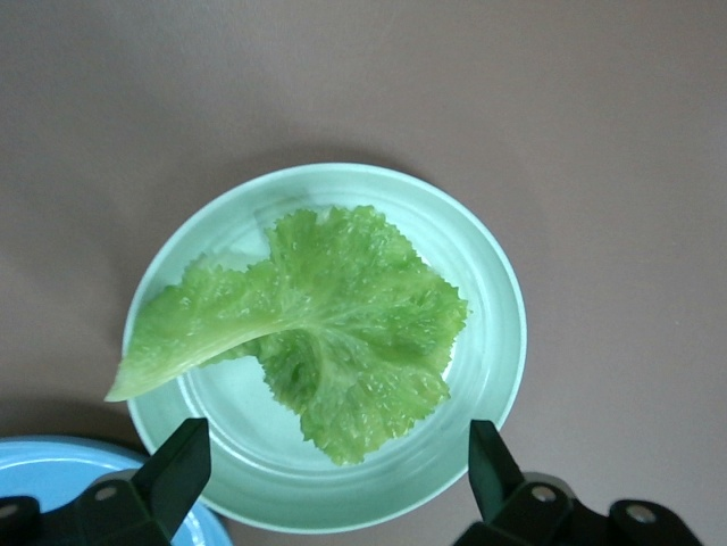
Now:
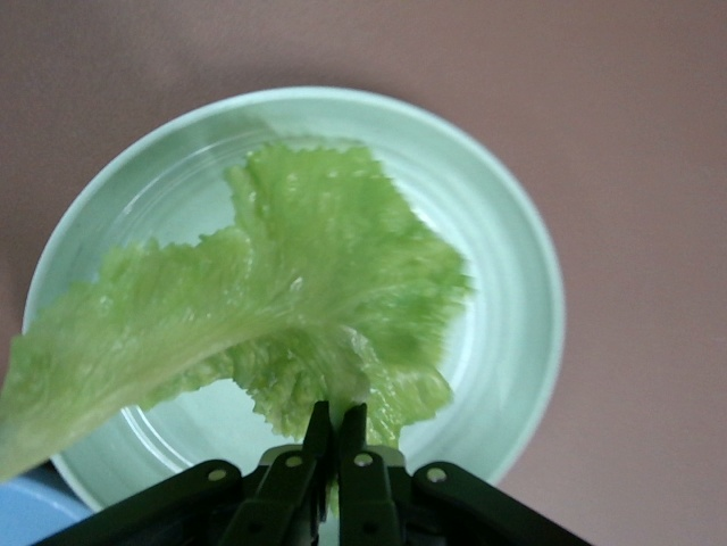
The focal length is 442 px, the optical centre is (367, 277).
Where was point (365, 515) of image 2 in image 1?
on the gripper
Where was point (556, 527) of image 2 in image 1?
on the gripper
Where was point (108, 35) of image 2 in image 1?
[166, 136]
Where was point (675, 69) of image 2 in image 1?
[606, 108]
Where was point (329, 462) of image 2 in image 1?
on the gripper
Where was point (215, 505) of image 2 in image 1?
on the gripper
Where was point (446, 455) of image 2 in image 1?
[445, 432]
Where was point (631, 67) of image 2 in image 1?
[568, 111]
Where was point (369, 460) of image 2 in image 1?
on the gripper
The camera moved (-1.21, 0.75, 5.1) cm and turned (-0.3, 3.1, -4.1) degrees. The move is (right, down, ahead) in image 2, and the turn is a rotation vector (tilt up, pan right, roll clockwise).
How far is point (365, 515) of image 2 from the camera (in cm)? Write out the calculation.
Match in image 1: it moves with the camera, so can't triangulate
Depth by eye ~ 8.9 cm
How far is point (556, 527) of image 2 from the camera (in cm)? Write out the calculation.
Match in image 1: it moves with the camera, so can't triangulate
Depth by eye ~ 9.2 cm
